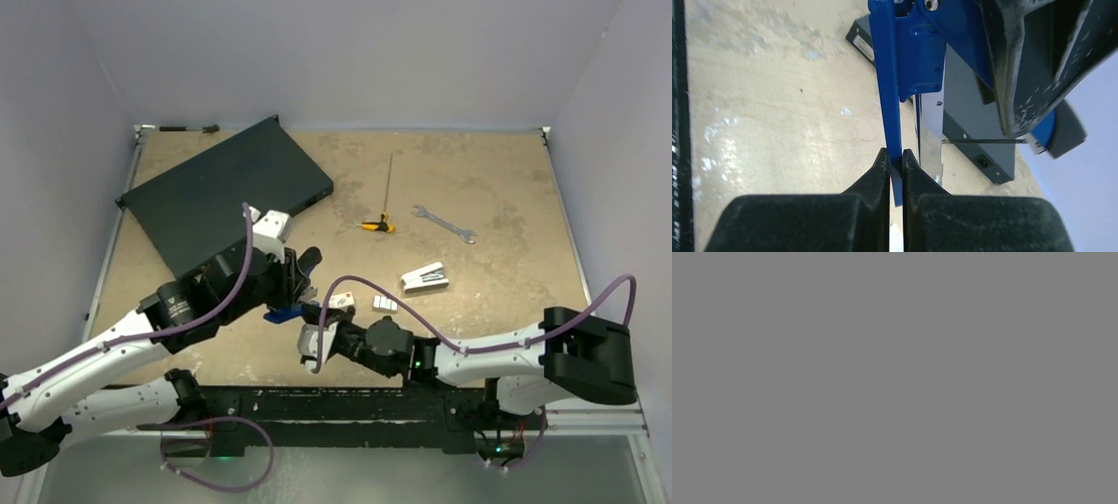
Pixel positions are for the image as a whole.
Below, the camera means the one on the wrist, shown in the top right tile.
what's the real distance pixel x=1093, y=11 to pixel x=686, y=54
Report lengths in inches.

14.0 inches

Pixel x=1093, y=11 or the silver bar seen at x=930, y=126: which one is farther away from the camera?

the silver bar seen at x=930, y=126

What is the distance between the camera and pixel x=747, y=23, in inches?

12.5 inches

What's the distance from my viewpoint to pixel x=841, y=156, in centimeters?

31.1 centimeters

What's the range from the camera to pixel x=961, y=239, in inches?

1.2 inches

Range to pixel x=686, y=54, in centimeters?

25.5 centimeters

